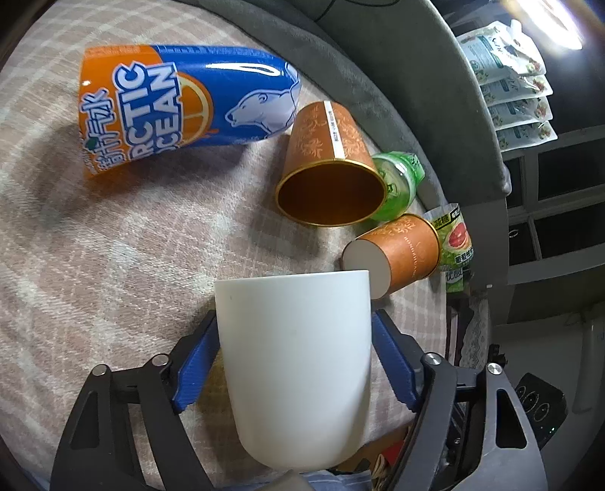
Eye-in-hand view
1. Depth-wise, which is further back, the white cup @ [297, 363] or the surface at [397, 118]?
I think the surface at [397, 118].
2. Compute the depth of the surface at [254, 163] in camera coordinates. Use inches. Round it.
Roughly 6 inches.
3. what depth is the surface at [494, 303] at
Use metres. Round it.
It's about 0.85 metres away.
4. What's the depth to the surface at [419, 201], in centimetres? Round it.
It's roughly 38 centimetres from the lens.
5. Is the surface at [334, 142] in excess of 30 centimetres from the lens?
No.
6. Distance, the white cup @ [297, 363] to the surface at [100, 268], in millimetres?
About 100 millimetres apart.
